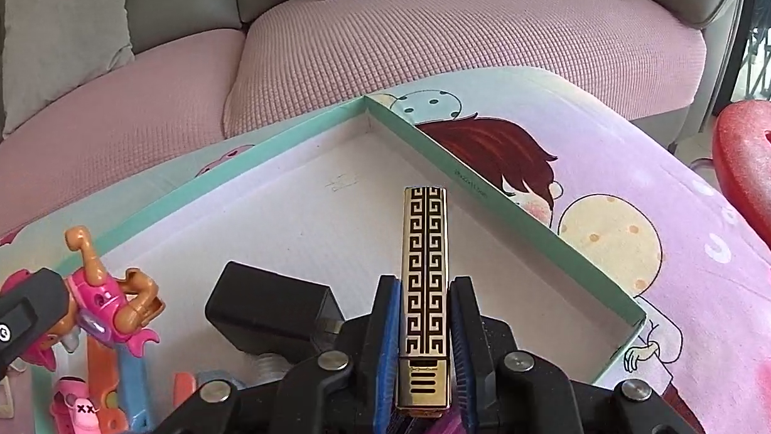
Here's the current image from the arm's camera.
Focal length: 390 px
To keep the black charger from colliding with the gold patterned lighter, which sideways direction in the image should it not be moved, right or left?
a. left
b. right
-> b
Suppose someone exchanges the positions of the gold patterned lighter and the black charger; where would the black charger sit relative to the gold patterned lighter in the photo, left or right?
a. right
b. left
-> a
